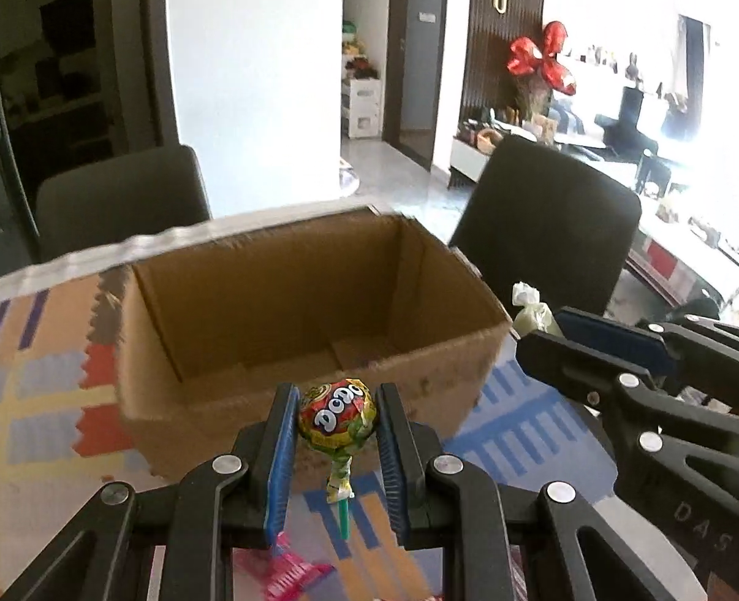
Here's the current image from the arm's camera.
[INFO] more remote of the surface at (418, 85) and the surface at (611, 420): The surface at (418, 85).
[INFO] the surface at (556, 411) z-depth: 347 mm.
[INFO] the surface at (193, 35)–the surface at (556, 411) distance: 1340 mm.
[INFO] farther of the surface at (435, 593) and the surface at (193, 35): The surface at (193, 35).
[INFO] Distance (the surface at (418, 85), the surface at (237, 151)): 2572 mm.
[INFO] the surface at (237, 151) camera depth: 1225 mm.
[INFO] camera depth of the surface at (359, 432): 107 mm.
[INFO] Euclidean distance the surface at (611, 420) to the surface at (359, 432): 78 mm.
